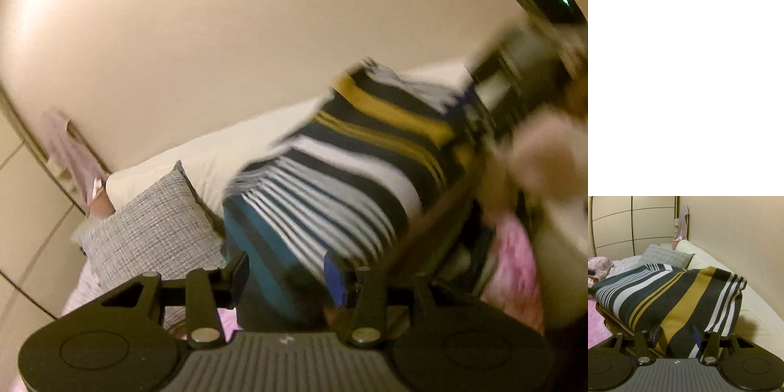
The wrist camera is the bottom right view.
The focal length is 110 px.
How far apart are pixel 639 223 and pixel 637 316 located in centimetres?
199.6

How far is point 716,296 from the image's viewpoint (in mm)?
189

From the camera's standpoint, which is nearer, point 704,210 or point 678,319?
point 678,319

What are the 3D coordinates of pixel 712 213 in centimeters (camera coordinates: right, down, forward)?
(22.5, -63.9, 72.5)

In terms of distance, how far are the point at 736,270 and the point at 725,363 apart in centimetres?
63.6

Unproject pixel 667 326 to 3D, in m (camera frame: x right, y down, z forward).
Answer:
(-0.023, 0.042, 0.141)

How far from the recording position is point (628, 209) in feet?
4.371

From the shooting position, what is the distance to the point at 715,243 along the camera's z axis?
775 mm

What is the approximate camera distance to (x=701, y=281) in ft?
0.710

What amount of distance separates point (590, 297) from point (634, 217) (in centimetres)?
154.2

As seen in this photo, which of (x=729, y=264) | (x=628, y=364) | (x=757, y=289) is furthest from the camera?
(x=729, y=264)

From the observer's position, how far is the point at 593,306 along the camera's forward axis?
25.87 inches

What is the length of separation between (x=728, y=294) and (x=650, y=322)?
0.454ft

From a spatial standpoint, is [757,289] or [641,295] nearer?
[641,295]

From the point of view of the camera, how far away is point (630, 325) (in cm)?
15.0

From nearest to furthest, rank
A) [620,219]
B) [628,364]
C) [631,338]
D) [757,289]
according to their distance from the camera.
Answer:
[628,364] → [631,338] → [757,289] → [620,219]

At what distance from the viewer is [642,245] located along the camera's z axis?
5.856ft

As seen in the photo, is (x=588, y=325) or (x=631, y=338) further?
(x=588, y=325)

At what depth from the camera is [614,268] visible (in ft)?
3.115

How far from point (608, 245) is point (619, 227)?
39.2 cm

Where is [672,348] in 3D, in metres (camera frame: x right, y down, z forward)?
(-0.016, 0.066, 0.125)

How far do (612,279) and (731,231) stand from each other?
0.672 metres

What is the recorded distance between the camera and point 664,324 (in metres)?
0.143
